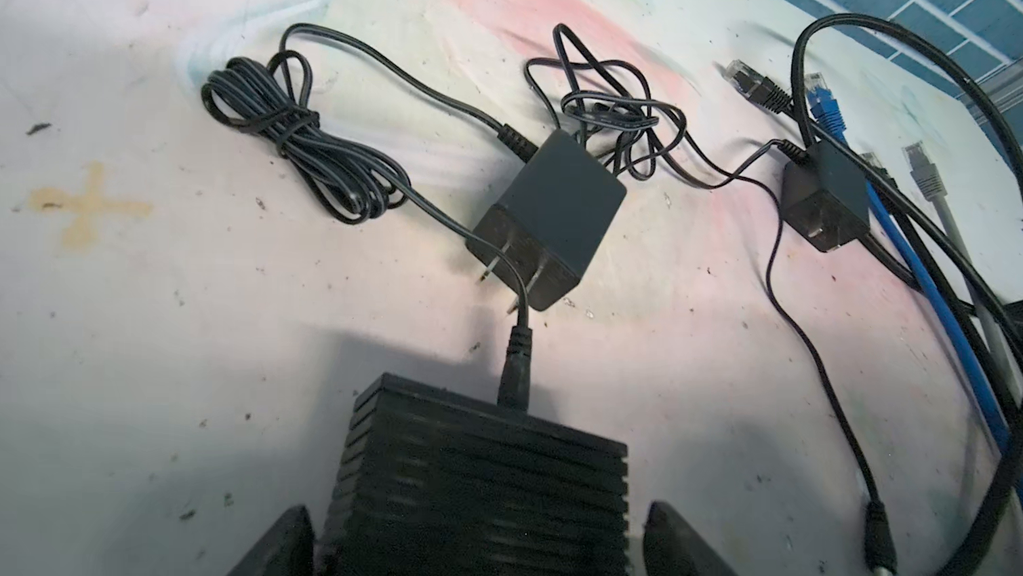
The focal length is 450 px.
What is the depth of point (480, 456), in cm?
9.2
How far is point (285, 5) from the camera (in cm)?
17.0
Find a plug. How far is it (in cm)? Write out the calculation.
Position in the image: (550, 216)
Edges: (503, 282), (599, 164)
Size in the image = sqrt((599 - 503)^2 + (282 - 164)^2) = 152 px
Actual size: about 5.3 cm
Distance = focal length * actual size / size in the image = 450 * 5.3 / 152 = 15.7 cm
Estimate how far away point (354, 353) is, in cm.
12.5
